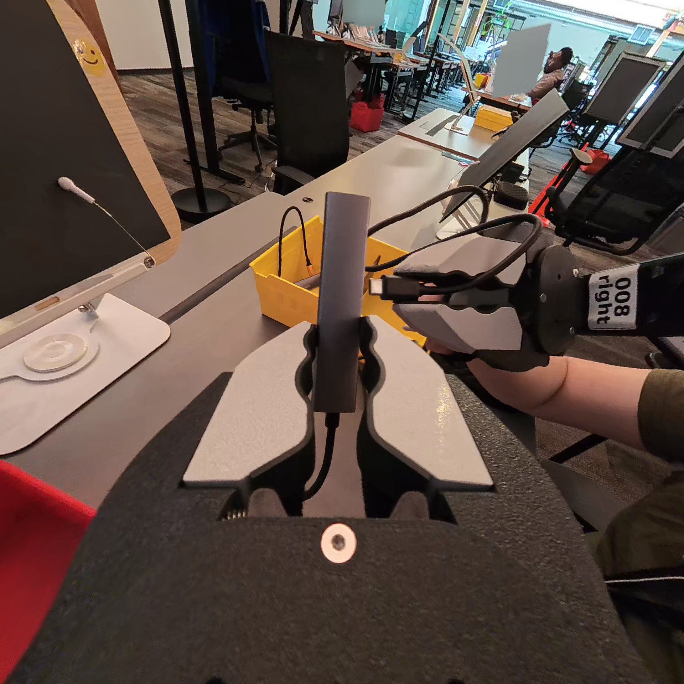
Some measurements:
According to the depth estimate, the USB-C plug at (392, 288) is 14.3 centimeters from the camera.
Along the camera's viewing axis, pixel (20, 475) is 20.6 centimeters out.
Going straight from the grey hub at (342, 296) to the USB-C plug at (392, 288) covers 2.6 centimeters.
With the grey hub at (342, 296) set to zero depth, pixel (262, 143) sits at 282.0 centimeters.
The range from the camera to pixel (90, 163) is 27.7 centimeters.
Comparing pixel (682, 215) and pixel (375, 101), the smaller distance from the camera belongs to pixel (682, 215).
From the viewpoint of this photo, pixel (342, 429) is 38.9 centimeters away.
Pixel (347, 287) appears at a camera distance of 13.7 centimeters.
